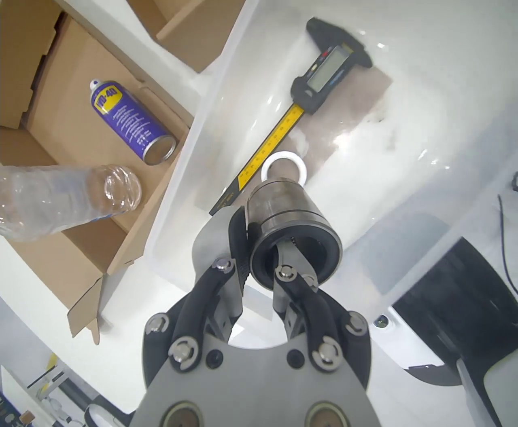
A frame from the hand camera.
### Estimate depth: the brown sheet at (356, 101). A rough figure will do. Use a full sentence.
Looking through the camera, the brown sheet at (356, 101) is about 19 cm away.

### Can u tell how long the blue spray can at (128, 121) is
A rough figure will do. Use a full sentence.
Judging from the image, the blue spray can at (128, 121) is about 12 cm long.

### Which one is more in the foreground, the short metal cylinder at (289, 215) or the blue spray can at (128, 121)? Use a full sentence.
The short metal cylinder at (289, 215) and the blue spray can at (128, 121) differ in depth, and the closer of them is the short metal cylinder.

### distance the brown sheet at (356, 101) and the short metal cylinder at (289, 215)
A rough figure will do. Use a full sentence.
Between the brown sheet at (356, 101) and the short metal cylinder at (289, 215), the distance is 16 cm.

